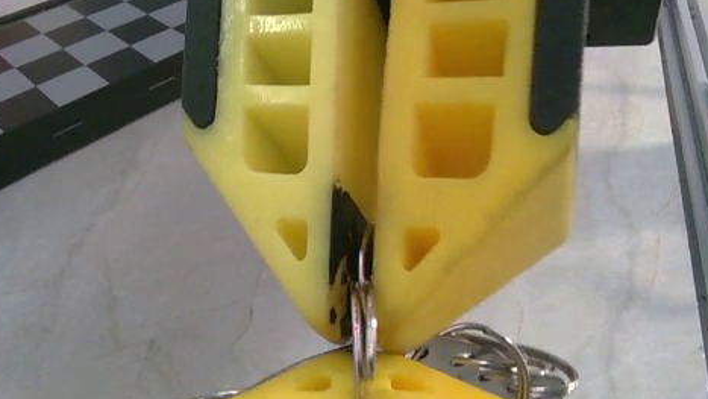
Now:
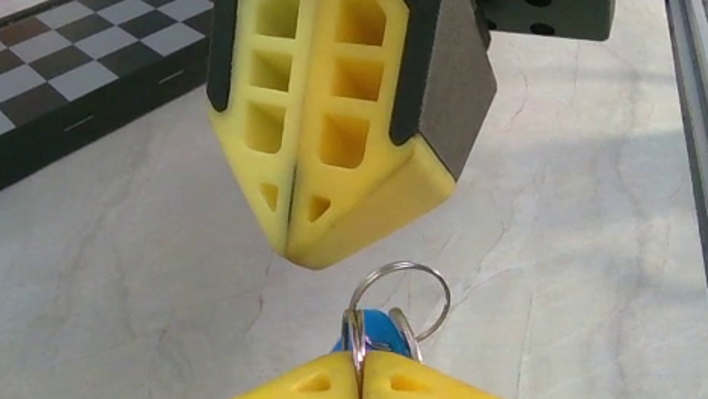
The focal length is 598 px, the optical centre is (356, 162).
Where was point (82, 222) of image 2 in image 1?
[70, 229]
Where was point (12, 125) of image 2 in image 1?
[0, 130]
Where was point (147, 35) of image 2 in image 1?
[138, 41]
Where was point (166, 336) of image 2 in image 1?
[154, 346]
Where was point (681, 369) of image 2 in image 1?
[671, 383]
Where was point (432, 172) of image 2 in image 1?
moved
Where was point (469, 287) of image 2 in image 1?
hidden
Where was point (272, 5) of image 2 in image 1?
moved
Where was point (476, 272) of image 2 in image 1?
hidden
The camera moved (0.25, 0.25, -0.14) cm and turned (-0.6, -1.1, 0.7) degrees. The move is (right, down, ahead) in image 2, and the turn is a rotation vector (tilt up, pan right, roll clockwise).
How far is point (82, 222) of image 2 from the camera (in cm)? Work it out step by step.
Match in image 1: (70, 229)
Lens distortion: small
Without the rotation = (70, 229) rotated by (0.6, 1.1, -0.7) degrees = (85, 225)
Parallax in x = 85 - 82 = 3 px, too small to triangulate
Depth by eye ≈ 39.1 cm
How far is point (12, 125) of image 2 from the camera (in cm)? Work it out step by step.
Match in image 1: (0, 130)
Lens distortion: small
Without the rotation = (0, 130) rotated by (0.6, 1.1, -0.7) degrees = (15, 128)
Parallax in x = 15 - 12 = 3 px, too small to triangulate
Depth by eye ≈ 41.0 cm
